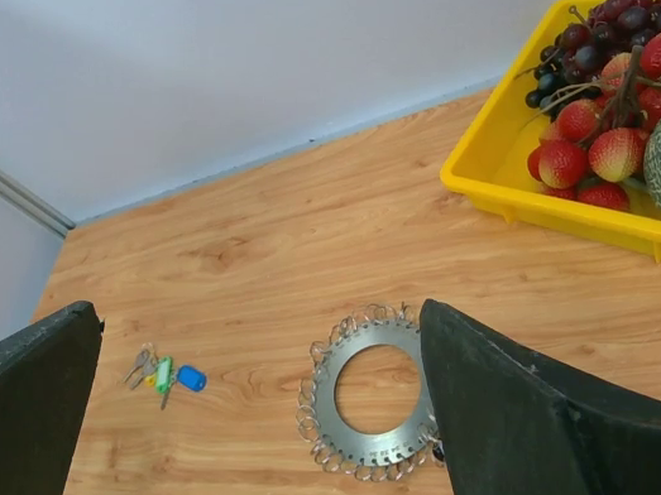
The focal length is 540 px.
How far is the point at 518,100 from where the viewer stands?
573 millimetres

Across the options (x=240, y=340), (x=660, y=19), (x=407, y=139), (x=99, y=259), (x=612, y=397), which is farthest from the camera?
(x=99, y=259)

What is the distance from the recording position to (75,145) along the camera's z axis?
84.0 cm

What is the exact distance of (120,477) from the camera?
23.70 inches

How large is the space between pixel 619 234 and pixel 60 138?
2.553 ft

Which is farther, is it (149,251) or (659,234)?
(149,251)

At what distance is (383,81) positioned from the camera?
0.70 m

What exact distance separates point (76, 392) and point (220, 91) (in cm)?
65.9

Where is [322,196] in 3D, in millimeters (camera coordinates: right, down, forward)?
(-12, -65, 695)

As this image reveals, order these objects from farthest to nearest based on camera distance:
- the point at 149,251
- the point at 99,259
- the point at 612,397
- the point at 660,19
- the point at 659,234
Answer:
the point at 99,259 > the point at 149,251 > the point at 660,19 > the point at 659,234 > the point at 612,397

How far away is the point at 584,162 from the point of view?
1.542 ft

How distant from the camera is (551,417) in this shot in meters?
0.08

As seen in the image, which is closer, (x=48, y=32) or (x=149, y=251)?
(x=48, y=32)

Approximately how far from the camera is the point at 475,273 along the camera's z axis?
533 millimetres

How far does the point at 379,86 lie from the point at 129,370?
1.620 ft

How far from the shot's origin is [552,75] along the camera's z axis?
1.805ft

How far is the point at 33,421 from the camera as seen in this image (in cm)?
10.0

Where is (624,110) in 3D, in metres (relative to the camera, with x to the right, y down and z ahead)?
(0.221, -0.104, 0.441)

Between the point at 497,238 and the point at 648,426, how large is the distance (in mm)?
492

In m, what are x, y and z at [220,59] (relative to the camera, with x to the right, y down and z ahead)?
(-0.143, -0.242, 0.686)

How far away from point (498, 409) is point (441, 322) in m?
0.03

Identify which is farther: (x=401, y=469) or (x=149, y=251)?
(x=149, y=251)

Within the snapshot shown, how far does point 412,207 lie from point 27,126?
2.054 feet
